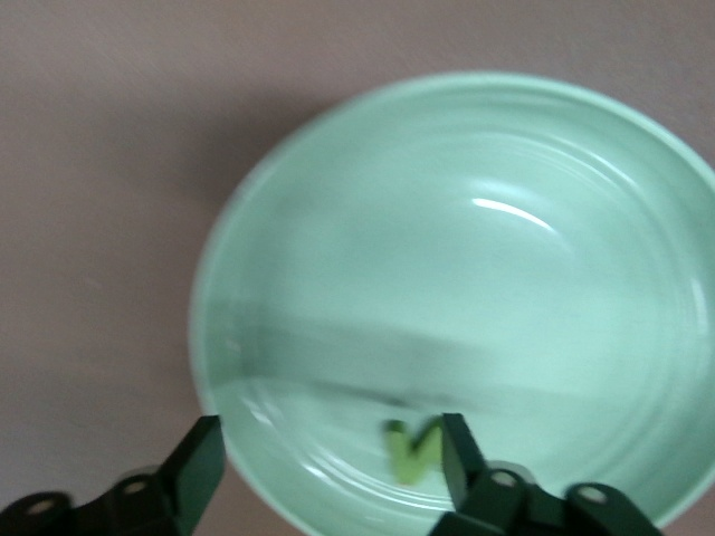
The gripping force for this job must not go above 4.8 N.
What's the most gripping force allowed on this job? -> The gripping force may be at most 4.8 N.
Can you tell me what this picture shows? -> A pale green plate sits on a brownish surface with a small yellow-green V-shaped piece near its lower edge, and two black gripper fingers reach in from the bottom.
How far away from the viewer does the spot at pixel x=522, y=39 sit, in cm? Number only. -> 14.4
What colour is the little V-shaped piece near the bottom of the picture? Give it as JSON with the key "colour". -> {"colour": "yellow-green"}
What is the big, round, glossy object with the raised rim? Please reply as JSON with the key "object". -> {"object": "plate"}
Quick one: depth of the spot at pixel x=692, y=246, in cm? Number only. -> 14.7
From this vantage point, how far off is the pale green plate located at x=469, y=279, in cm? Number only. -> 16.7
